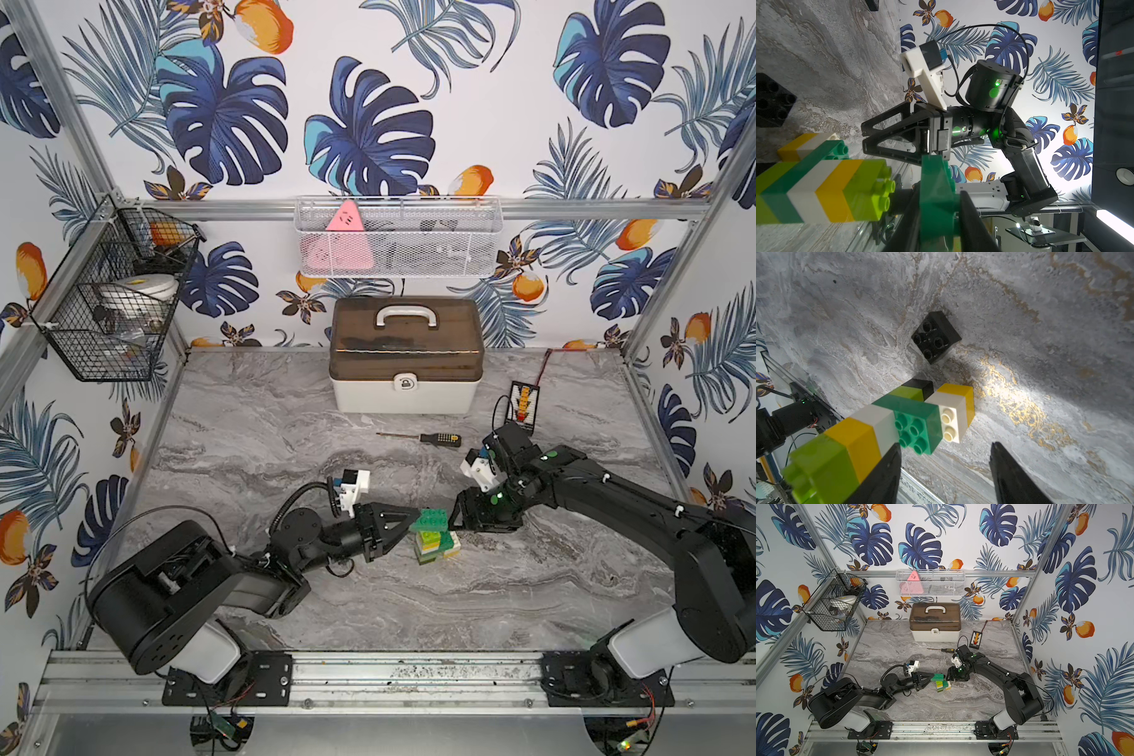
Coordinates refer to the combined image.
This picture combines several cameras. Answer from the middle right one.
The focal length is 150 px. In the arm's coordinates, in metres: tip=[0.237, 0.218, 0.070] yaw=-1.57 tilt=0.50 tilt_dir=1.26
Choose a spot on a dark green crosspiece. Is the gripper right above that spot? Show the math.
Dark green crosspiece: at (918, 420)
Going straight down, the gripper lands at: (972, 411)
Offset right in the image ~ -0.029 m
Offset up in the image ~ 0.007 m (as if seen from straight overhead; perspective puts the point's pixel below the landing spot)
Image right, in the arm's axes = (cos(yaw), sin(yaw)) = (cos(-1.57), sin(-1.57)) = (0.001, -1.000)
Image up, in the arm's axes = (-sin(yaw), cos(yaw)) = (1.000, 0.001)
Move = offset right * image right + offset up * image up = -0.029 * (0.001, -1.000) + 0.007 * (1.000, 0.001) = (0.007, 0.029) m
Target = tip + move = (0.237, 0.218) + (0.007, 0.029) = (0.244, 0.247) m
Length of the move = sqrt(0.007**2 + 0.029**2) = 0.030 m
Lined up (within 0.02 m)? 0.030 >= 0.02, so no
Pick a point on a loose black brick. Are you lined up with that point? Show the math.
Loose black brick: at (936, 340)
Going straight down, the gripper lands at: (972, 411)
Offset right in the image ~ -0.034 m
Offset up in the image ~ 0.056 m
Image right, in the arm's axes = (cos(yaw), sin(yaw)) = (cos(-1.57), sin(-1.57)) = (0.001, -1.000)
Image up, in the arm's axes = (-sin(yaw), cos(yaw)) = (1.000, 0.001)
Move = offset right * image right + offset up * image up = -0.034 * (0.001, -1.000) + 0.056 * (1.000, 0.001) = (0.056, 0.034) m
Target = tip + move = (0.237, 0.218) + (0.056, 0.034) = (0.293, 0.252) m
Length of the move = sqrt(0.056**2 + 0.034**2) = 0.066 m
Lined up (within 0.02 m)? 0.066 >= 0.02, so no
